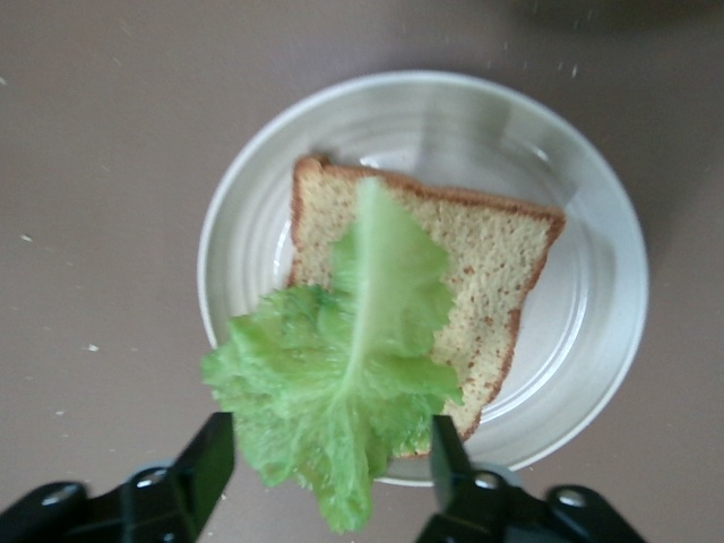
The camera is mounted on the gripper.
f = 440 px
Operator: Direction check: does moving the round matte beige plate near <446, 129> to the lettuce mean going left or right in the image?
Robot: Left.
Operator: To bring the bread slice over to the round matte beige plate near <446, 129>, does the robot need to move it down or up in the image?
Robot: Up.
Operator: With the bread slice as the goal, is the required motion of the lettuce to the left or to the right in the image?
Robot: Right.
